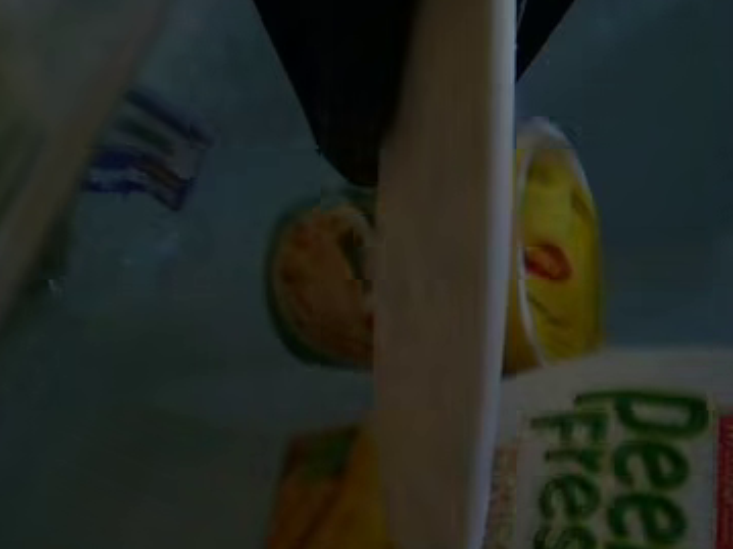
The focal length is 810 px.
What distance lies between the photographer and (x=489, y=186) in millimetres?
63

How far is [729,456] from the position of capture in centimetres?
14.2

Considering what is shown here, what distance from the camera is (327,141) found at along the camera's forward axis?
87 millimetres

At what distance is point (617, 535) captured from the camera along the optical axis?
0.141m

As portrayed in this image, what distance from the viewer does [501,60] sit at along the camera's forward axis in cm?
6.2

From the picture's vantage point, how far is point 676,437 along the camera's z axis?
14.6 cm

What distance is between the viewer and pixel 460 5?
66 millimetres
